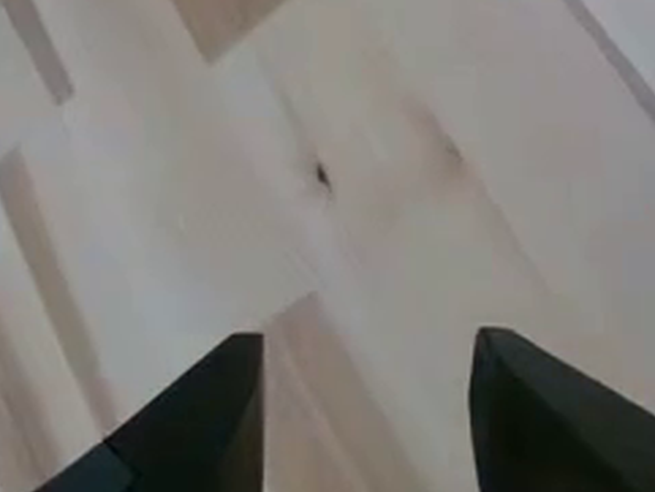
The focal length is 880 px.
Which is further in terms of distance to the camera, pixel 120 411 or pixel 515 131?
pixel 120 411

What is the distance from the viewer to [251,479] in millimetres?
89

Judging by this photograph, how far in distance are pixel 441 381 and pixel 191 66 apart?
123 millimetres

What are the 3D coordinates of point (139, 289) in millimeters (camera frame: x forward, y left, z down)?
(269, 58, 13)

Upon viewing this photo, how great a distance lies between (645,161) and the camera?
0.205 m

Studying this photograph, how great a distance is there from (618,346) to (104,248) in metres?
0.157

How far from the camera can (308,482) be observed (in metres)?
0.237

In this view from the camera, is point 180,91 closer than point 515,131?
No

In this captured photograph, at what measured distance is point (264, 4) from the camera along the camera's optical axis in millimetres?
258

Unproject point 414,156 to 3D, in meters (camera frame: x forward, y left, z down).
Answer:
(0.232, -0.022, -0.024)

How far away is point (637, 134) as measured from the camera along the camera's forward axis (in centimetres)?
20.6

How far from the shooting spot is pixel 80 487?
66 mm

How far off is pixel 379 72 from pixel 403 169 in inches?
1.12

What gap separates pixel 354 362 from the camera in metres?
0.234

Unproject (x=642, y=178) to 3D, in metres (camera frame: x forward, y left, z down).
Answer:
(0.205, -0.072, -0.016)

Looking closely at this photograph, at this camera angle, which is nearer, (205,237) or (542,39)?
(542,39)

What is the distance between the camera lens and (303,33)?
251 millimetres

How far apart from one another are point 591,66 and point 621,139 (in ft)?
0.064

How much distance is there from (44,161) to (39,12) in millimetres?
54

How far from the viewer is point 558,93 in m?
0.216

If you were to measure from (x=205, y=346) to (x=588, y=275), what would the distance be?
0.110 m
